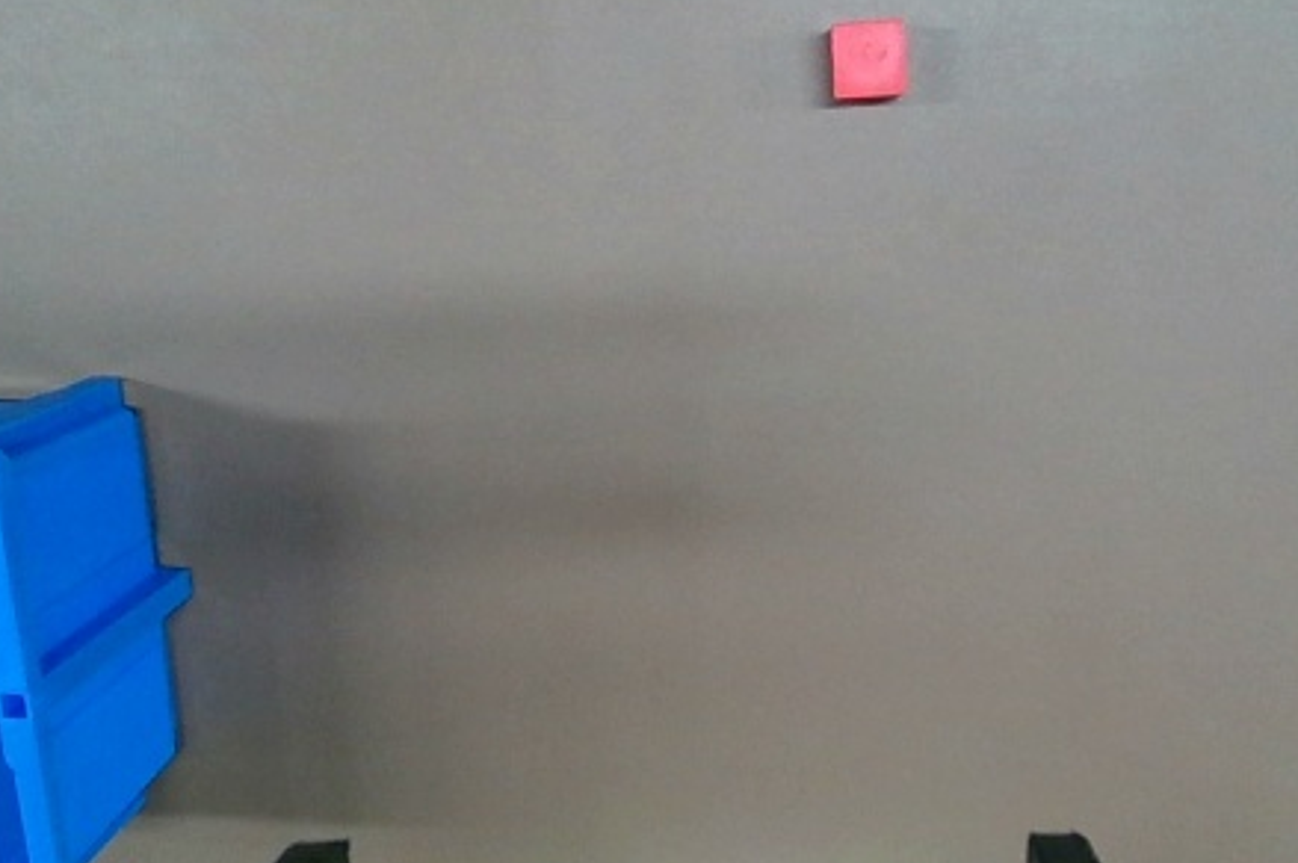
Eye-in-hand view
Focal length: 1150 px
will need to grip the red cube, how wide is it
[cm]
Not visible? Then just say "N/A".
3.9
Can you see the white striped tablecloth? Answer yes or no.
No.
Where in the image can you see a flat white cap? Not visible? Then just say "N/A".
N/A
